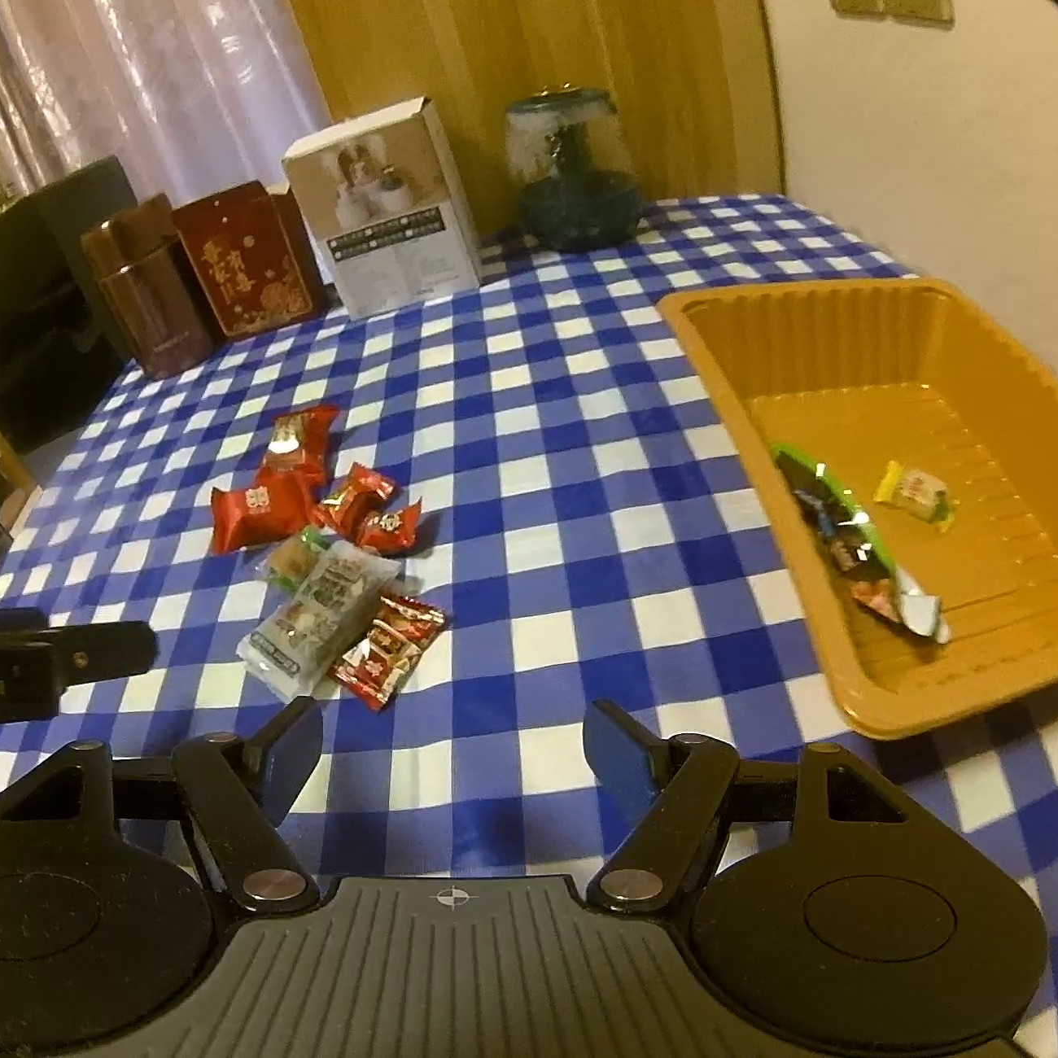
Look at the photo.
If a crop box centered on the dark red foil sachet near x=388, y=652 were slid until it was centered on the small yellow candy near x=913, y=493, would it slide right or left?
Right
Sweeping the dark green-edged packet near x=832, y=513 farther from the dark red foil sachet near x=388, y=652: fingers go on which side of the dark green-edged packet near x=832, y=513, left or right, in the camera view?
Left
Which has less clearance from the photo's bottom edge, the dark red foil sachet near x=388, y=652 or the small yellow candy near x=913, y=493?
The dark red foil sachet
